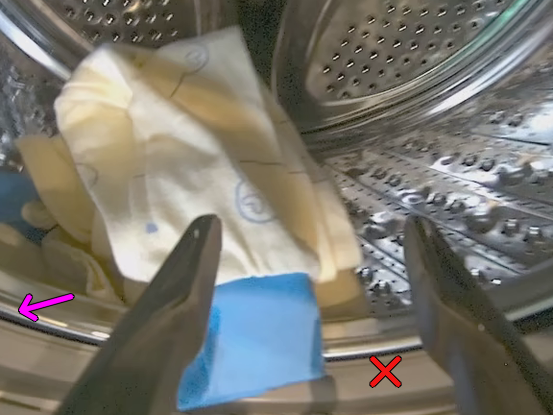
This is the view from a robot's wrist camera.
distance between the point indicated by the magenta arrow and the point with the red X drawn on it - 5.4 inches.
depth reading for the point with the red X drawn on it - 7.1 inches.
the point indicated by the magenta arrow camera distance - 7.4 inches.
